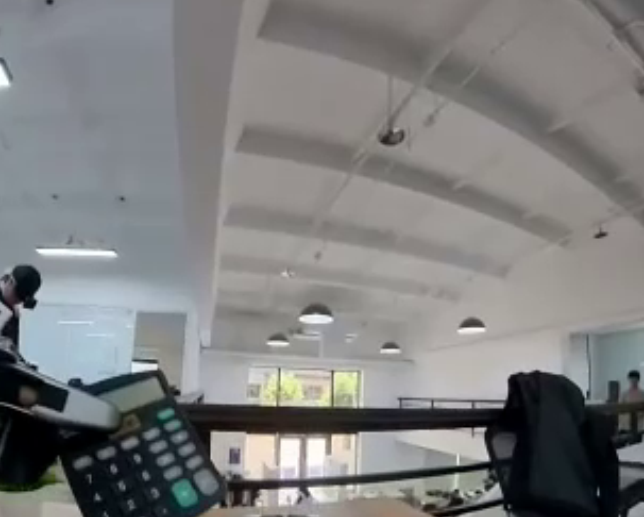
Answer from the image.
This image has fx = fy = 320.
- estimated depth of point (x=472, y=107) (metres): 2.90
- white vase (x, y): Not visible.
